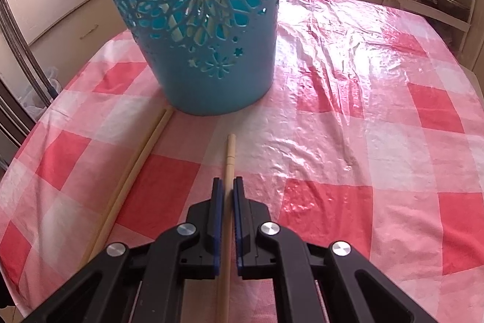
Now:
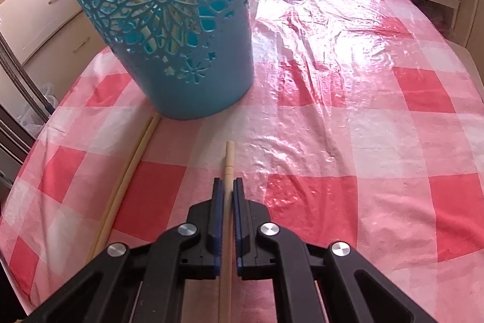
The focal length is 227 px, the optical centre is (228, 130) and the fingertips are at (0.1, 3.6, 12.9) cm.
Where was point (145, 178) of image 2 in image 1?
[155, 173]
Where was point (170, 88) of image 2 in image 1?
[190, 81]
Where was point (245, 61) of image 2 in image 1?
[268, 61]
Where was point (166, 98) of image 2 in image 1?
[183, 91]
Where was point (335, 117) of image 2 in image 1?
[353, 127]
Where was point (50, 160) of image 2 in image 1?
[51, 144]
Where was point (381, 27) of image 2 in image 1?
[398, 42]
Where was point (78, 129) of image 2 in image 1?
[83, 114]
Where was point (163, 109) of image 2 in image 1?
[178, 102]
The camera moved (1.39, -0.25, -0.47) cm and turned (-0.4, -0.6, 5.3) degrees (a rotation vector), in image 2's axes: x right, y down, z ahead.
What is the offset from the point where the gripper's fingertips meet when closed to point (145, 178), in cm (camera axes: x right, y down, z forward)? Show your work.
Match in image 1: (155, 173)
Lens distortion: too large to triangulate
Depth ≈ 15.2 cm
Right of the camera ≈ -5.9 cm
Down from the camera ≈ 3.5 cm
Offset = (right, down, depth) - fingertips = (-5.9, 3.5, 15.2) - (0.1, 3.6, 12.9) = (-6.0, -0.1, 2.3) cm
Between the fingers? no
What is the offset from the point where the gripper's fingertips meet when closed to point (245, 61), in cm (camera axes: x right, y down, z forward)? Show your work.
Match in image 1: (268, 61)
Lens distortion: small
Without the rotation = (268, 61) rotated by (0.4, 0.6, -5.3) degrees = (264, 56)
Shift in x = 264 - 245 = 19 px
Pixels from centre = 264 - 228 = 36 px
Depth = (focal length · move right - pixels from centre · move ahead) / shift = (227 · 1.39 - 36 · (-0.47)) / 19 = (315.53 - (-16.92)) / 19 = 332.45 / 19 = 17.5 cm
Right of the camera ≈ 1.4 cm
Down from the camera ≈ -5.5 cm
Offset = (right, down, depth) - fingertips = (1.4, -5.5, 17.5) - (0.1, 3.6, 12.9) = (1.3, -9.1, 4.6) cm
Between the fingers? no
